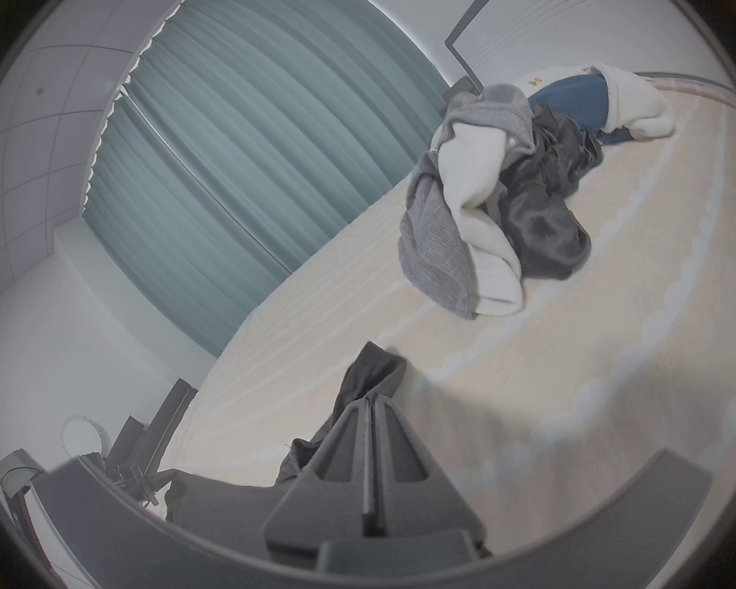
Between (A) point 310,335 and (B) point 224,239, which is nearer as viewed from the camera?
(A) point 310,335

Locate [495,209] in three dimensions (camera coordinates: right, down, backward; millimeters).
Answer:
(101, -66, -145)

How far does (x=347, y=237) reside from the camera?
0.843m

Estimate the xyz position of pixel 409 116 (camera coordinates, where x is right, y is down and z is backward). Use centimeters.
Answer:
(27.1, -114.5, -110.1)

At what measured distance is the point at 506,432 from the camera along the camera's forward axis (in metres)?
0.093

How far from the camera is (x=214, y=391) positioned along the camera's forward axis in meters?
0.629

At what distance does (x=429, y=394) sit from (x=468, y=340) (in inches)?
2.03

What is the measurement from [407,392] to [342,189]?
1.410 m

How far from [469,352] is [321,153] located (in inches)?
57.56

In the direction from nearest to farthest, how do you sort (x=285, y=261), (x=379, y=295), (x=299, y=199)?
(x=379, y=295) < (x=299, y=199) < (x=285, y=261)

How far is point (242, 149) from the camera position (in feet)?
3.733

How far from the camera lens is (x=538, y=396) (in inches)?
3.68

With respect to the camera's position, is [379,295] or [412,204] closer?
[412,204]

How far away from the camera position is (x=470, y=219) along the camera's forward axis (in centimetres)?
13.8

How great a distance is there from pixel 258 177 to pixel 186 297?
1.491m

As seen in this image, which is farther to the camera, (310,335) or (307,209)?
(307,209)

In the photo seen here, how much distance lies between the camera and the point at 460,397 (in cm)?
12.8

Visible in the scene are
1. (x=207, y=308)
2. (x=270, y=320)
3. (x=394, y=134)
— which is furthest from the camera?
(x=207, y=308)

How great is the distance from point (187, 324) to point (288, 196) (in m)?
1.901

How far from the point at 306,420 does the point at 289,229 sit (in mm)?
1470

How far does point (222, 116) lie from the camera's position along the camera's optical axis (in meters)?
0.985

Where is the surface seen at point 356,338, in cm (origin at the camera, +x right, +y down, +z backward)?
(-1.4, 5.6, -26.5)

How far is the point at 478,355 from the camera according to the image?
140 millimetres
